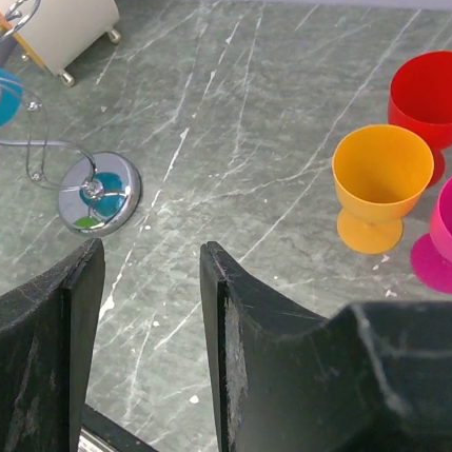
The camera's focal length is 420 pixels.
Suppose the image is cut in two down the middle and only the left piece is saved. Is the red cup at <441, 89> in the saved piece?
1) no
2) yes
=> 1
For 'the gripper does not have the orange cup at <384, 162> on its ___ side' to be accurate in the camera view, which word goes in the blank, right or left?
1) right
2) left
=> 2
